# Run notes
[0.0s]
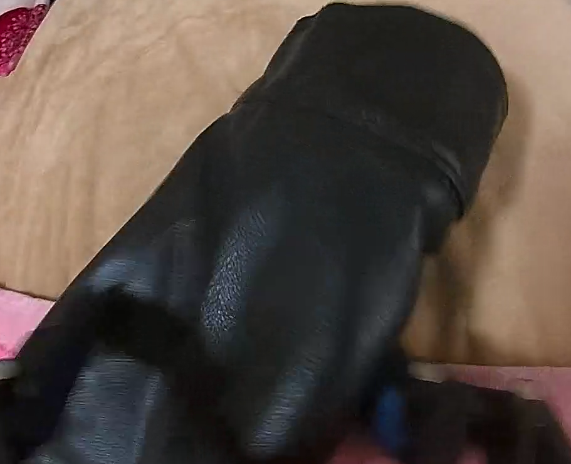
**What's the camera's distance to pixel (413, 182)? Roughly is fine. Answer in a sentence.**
It's roughly 8 cm from the lens.

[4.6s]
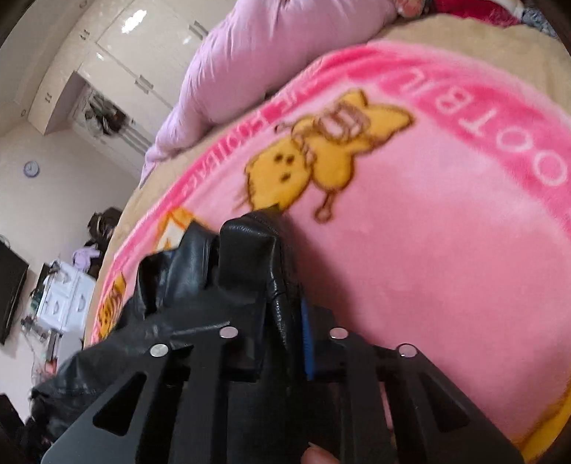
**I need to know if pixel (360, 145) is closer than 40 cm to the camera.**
Yes.

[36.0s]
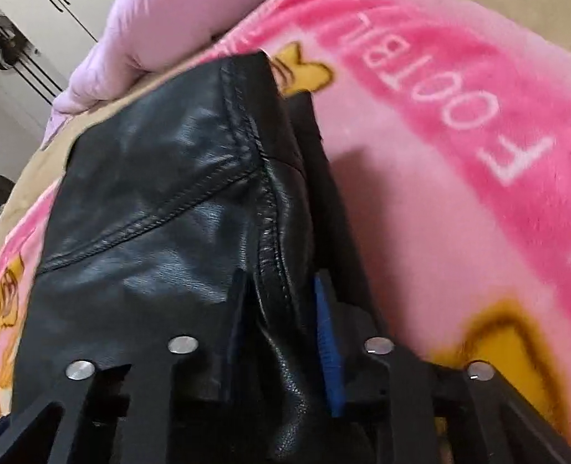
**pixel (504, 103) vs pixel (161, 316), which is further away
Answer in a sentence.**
Pixel (504, 103) is farther.

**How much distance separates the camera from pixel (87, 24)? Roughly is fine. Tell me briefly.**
Somewhere near 183 cm.

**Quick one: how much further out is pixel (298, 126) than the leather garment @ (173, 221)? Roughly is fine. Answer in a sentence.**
That's about 4 cm.

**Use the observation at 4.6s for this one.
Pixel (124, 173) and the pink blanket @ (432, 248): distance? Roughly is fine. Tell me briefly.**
approx 380 cm

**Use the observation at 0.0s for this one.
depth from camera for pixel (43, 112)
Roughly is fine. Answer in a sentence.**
Pixel (43, 112) sits about 29 cm away.

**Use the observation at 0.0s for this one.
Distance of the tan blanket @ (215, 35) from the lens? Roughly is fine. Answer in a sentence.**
It's 20 cm away.

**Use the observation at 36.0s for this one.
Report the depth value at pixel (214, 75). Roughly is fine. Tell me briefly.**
About 17 cm.

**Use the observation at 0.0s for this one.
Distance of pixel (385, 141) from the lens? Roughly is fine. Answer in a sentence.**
That's 9 cm.

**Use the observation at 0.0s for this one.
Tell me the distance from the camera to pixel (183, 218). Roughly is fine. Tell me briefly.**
9 cm or so.

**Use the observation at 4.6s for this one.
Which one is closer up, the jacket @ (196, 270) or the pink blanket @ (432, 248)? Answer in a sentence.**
I'd say the pink blanket.

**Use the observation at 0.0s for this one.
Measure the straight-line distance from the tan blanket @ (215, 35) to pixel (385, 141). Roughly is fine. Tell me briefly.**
Approximately 16 cm.

